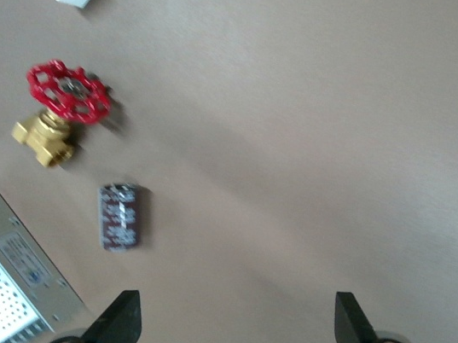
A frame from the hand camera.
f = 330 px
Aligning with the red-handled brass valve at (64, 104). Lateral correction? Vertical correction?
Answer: I'd say 11.5cm left and 10.9cm up.
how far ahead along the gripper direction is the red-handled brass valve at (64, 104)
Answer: Approx. 5.7cm.
